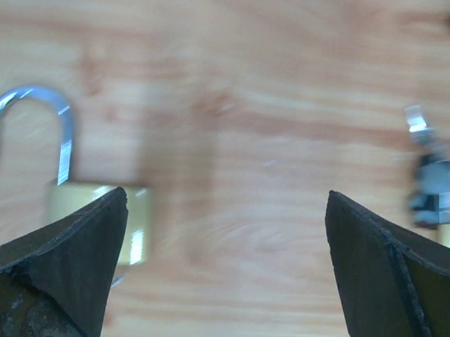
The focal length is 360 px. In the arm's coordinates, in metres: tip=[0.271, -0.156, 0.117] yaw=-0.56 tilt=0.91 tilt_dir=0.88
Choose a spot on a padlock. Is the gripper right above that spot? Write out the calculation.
Padlock: at (71, 195)
Spot straight below the gripper: (201, 183)
Offset right in the image ≈ -0.089 m
Offset up in the image ≈ -0.007 m
Image right, in the arm's axes = (cos(yaw), sin(yaw)) = (cos(-0.56), sin(-0.56)) = (0.847, -0.531)
Image up, in the arm's axes = (-sin(yaw), cos(yaw)) = (0.531, 0.847)
Move = offset right × image right + offset up × image up = -0.089 × (0.847, -0.531) + (-0.007) × (0.531, 0.847) = (-0.079, 0.041) m
Target = tip + move = (0.271, -0.156) + (-0.079, 0.041) = (0.192, -0.115) m
Length of the move = √((-0.079)² + 0.041²) = 0.089 m
Lined up (within 0.02 m)? 0.089 ≥ 0.02, so no
